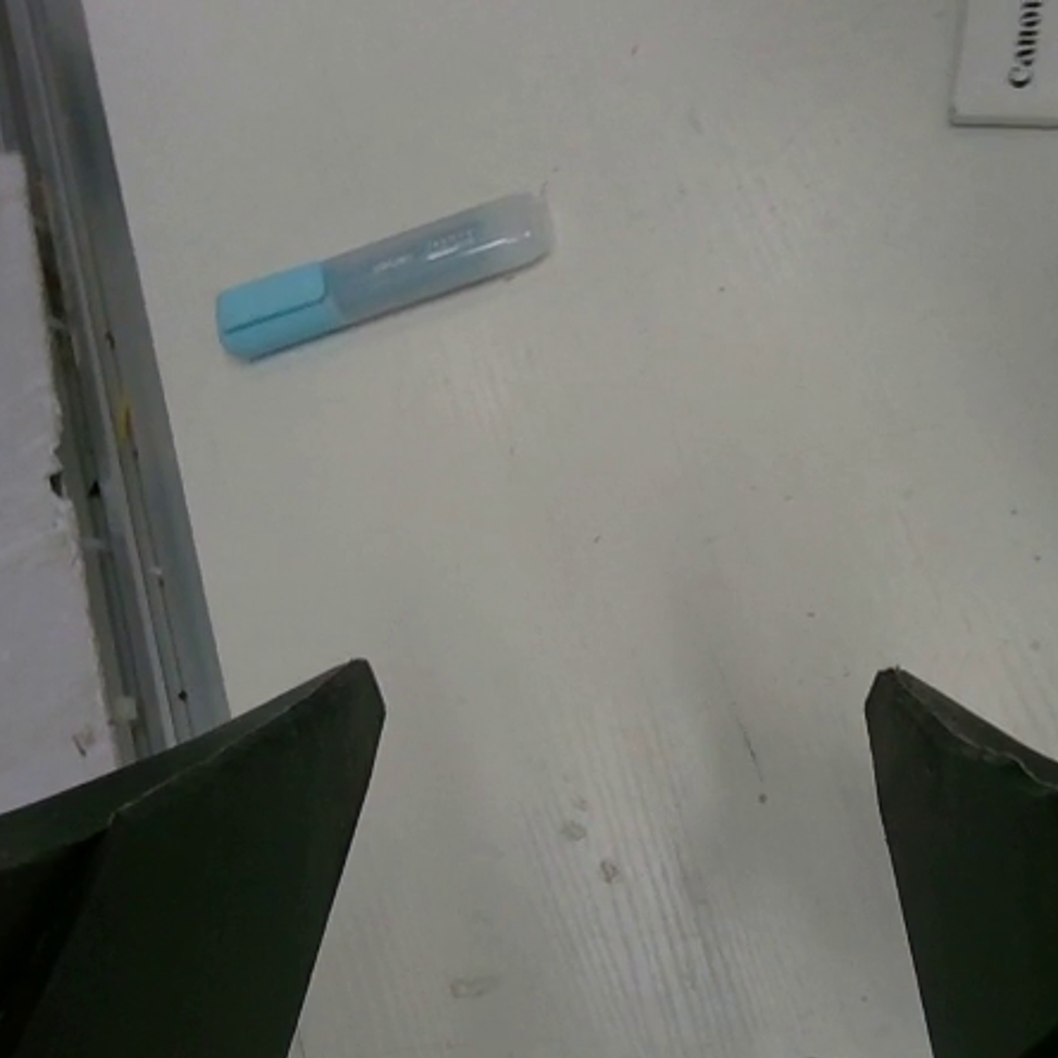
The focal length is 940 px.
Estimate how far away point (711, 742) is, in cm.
26.2
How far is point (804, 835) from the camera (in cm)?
25.1
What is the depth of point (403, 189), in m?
0.32
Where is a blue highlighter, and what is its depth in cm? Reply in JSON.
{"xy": [265, 315], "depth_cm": 30.9}
